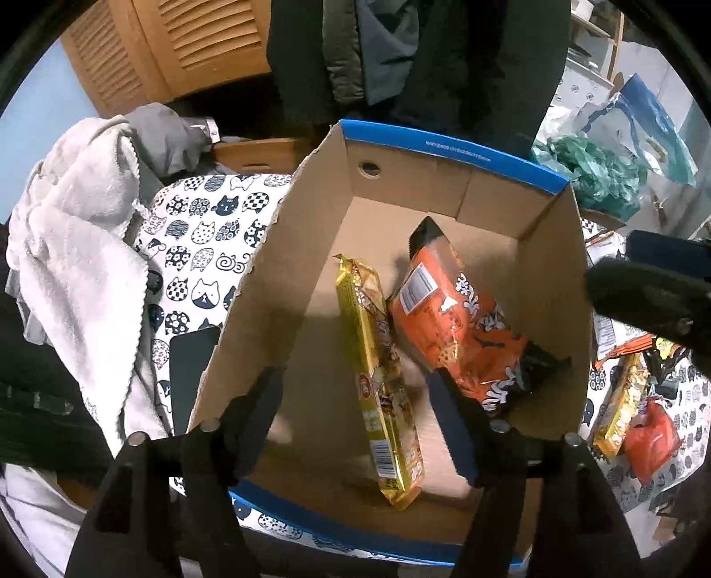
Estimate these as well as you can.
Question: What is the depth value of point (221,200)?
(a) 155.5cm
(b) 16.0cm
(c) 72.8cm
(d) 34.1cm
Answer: (d) 34.1cm

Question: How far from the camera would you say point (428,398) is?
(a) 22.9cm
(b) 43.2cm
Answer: (a) 22.9cm

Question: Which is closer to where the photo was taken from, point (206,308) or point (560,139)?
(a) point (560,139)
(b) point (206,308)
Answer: (b) point (206,308)

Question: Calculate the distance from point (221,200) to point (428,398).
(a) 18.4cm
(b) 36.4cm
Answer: (b) 36.4cm

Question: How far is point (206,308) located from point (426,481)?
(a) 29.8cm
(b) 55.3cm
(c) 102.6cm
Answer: (a) 29.8cm

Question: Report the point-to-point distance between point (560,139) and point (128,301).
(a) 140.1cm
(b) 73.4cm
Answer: (b) 73.4cm

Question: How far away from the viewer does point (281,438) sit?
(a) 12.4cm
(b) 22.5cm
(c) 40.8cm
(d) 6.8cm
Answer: (b) 22.5cm

